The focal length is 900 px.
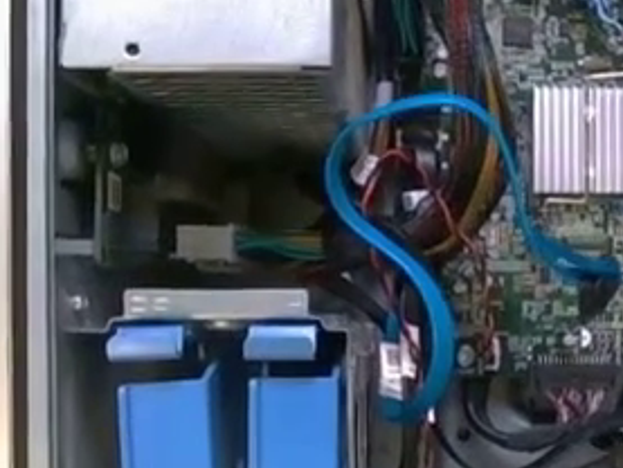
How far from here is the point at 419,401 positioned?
0.836ft

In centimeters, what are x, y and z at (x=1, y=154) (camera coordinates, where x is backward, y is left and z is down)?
(-38.9, 12.7, -3.2)

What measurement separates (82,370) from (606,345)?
203 mm

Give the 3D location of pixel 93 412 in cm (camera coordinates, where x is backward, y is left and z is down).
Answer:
(-23.5, 5.6, 4.6)

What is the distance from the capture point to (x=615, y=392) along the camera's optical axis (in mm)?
327

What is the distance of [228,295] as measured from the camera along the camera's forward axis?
0.704ft

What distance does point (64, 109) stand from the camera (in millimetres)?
223

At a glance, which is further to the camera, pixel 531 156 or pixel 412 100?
pixel 531 156

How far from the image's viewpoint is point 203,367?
22.3 centimetres

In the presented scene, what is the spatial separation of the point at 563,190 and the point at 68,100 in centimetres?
19.0

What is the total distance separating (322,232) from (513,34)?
0.12 metres

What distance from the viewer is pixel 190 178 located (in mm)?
281

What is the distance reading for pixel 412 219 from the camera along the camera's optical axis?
29.9 centimetres

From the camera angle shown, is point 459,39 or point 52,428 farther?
point 459,39

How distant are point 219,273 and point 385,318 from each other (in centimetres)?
6.0

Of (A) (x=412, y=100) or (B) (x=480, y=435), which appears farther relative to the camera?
(B) (x=480, y=435)

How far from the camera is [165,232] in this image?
0.24 metres

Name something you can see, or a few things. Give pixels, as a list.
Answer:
- blue cable (387,244)
